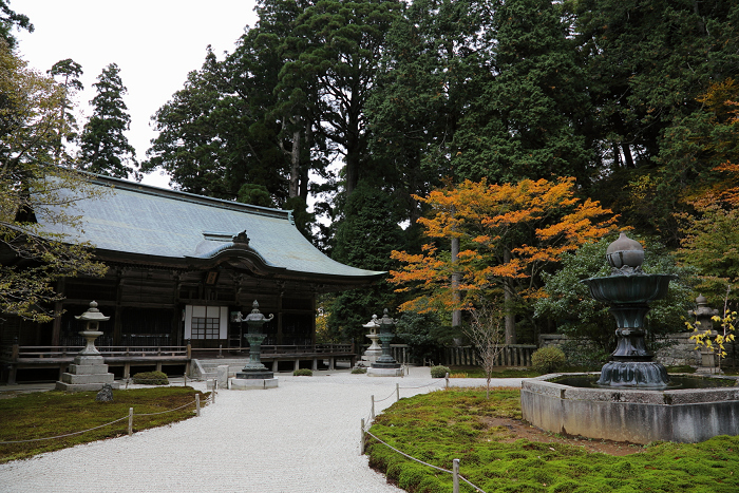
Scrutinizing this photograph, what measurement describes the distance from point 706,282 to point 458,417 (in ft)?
38.2

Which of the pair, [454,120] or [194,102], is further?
[194,102]

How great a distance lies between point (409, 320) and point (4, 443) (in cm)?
1898

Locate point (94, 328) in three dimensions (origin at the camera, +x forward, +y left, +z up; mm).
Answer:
(14398, 8121, -2431)

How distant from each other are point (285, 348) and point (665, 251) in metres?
16.8

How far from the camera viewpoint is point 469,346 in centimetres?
2292

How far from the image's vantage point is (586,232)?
19.0 metres

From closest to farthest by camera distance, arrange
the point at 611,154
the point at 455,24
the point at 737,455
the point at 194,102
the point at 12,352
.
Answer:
1. the point at 737,455
2. the point at 12,352
3. the point at 455,24
4. the point at 611,154
5. the point at 194,102

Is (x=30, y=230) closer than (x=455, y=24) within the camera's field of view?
Yes

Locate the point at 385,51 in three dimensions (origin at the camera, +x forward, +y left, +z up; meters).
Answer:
(31.56, -1.06, 12.64)

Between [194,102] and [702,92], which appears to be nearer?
[702,92]

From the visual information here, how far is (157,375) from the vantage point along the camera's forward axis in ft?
52.0

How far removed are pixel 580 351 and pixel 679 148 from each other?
1003cm

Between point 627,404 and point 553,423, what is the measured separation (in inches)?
46.2

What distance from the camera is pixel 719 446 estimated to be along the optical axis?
6023 millimetres

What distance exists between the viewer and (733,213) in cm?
1684

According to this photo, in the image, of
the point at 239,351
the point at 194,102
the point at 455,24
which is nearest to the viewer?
the point at 239,351

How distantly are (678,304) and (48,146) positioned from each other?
701 inches

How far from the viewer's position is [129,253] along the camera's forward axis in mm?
17125

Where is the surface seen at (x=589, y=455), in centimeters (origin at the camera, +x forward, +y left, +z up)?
(584, -263, -250)

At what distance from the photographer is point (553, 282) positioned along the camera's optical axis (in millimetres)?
16891

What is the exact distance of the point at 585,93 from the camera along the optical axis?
26.9m

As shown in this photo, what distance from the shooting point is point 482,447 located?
643 cm
